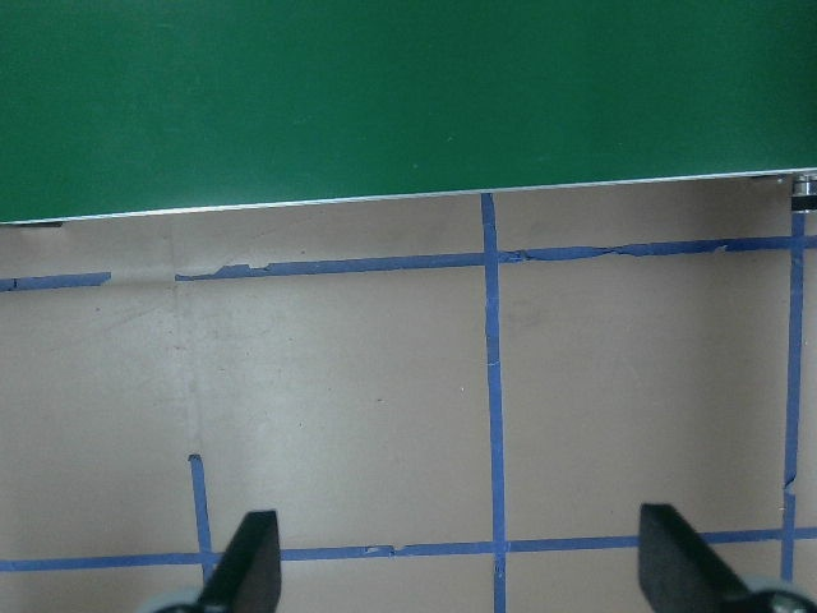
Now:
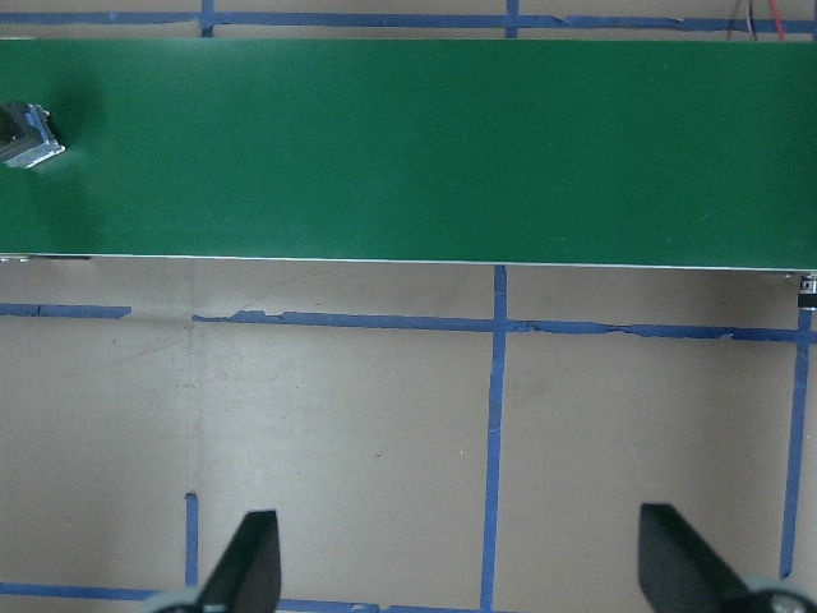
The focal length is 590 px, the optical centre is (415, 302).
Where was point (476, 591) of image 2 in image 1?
[488, 524]
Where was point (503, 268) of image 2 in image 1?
[490, 199]
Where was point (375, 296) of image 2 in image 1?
[361, 239]
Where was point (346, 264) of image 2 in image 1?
[328, 209]
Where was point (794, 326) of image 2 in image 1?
[787, 232]
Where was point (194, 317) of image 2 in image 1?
[177, 277]
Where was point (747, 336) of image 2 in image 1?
[741, 246]
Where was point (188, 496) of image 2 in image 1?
[191, 457]
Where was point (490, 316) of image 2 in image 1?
[480, 249]
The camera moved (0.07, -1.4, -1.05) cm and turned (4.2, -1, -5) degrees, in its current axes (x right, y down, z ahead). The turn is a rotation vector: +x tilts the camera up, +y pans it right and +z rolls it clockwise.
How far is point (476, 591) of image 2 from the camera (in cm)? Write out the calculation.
In image 1: (488, 524)
Lens distortion: small
Without the rotation = (488, 524) rotated by (-4.2, 1, 5) degrees = (479, 582)
Parallax in y = 582 - 591 = -9 px, too small to triangulate
Depth: about 48.2 cm
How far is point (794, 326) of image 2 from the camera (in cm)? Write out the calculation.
In image 1: (787, 232)
Lens distortion: small
Without the rotation = (787, 232) rotated by (-4.2, 1, 5) degrees = (803, 308)
Parallax in y = 308 - 326 = -18 px
Pixels from centre = 308 - 302 = 6 px
Depth = (focal length * move down - pixels from centre * move ahead) / parallax = (590 * (-1.4) - 6 * (-1.05)) / (-18) = (-826 - (-6.3)) / (-18) = -819.7 / (-18) = 45.5 cm
